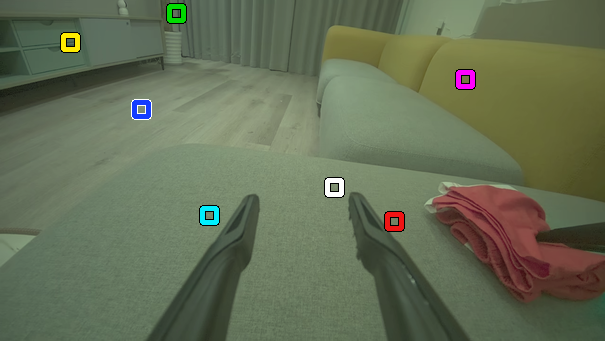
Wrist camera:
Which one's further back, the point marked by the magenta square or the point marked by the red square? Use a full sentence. Given the point marked by the magenta square and the point marked by the red square, the farther one from the lens is the point marked by the magenta square.
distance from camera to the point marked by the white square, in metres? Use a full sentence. Seen from the camera, the point marked by the white square lies at a depth of 0.342 meters.
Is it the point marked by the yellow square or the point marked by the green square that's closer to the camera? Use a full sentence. Between the point marked by the green square and the point marked by the yellow square, the nearer to the camera turns out to be the point marked by the yellow square.
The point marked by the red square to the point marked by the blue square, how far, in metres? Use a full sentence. Going straight from the point marked by the red square to the point marked by the blue square covers 1.749 meters.
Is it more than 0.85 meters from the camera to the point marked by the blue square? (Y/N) Y
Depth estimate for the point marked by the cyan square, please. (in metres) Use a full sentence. The point marked by the cyan square is at a depth of 0.268 meters.
